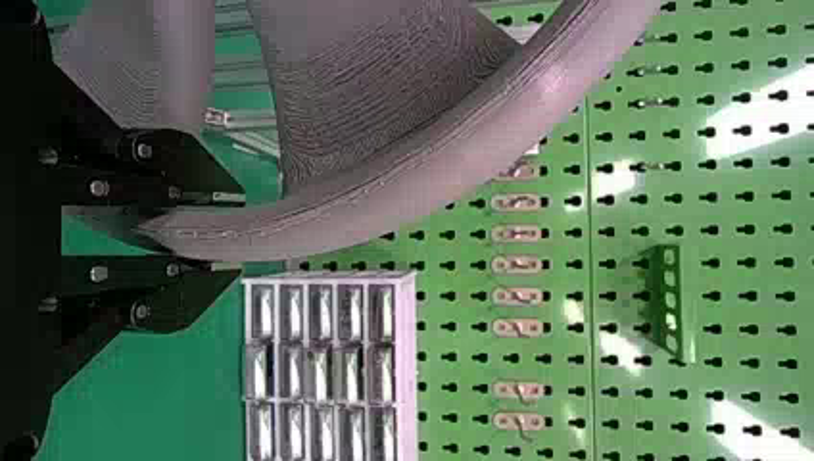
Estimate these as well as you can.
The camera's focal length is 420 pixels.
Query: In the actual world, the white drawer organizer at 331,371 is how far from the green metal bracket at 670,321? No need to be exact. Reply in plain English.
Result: Roughly 51 cm.
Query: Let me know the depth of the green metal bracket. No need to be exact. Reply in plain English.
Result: 63 cm or so.
